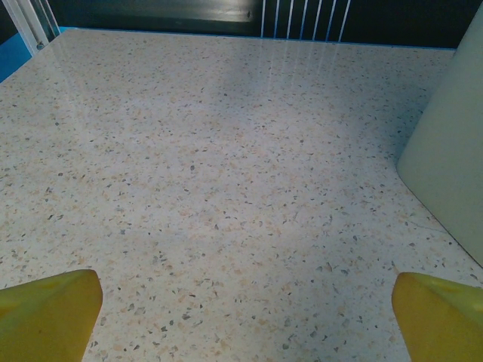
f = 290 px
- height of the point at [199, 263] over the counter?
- It's 0.0 cm up.
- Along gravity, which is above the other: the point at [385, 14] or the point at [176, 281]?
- The point at [385, 14] is higher.
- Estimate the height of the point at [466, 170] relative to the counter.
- It's 4.4 cm up.
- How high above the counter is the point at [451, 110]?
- Its height is 6.7 cm.
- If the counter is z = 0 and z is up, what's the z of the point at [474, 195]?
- Its height is 3.5 cm.
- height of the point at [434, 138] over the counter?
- Its height is 4.6 cm.
